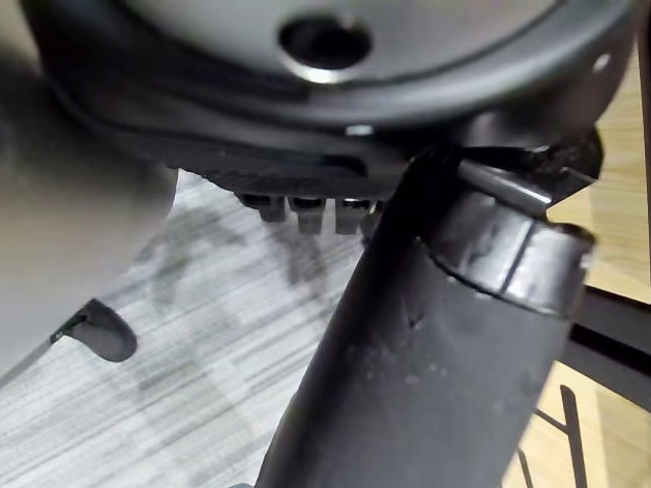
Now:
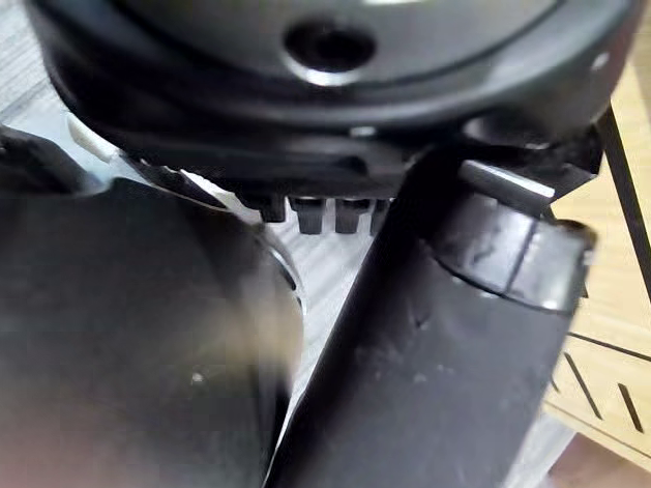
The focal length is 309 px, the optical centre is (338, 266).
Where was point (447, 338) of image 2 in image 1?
moved
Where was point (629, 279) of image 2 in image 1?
out of view
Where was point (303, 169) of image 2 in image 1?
on the gripper
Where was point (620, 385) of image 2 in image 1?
out of view
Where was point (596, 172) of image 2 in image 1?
on the gripper
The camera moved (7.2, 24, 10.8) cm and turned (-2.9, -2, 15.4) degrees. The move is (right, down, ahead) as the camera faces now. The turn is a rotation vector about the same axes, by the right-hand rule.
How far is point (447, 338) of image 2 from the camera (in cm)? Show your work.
Same point in image 1: it moved, so can't triangulate
Estimated depth ≈ 4.5 cm
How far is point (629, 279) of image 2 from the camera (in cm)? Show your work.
Same point in image 1: out of view, so can't triangulate
Estimated depth ≈ 41.3 cm
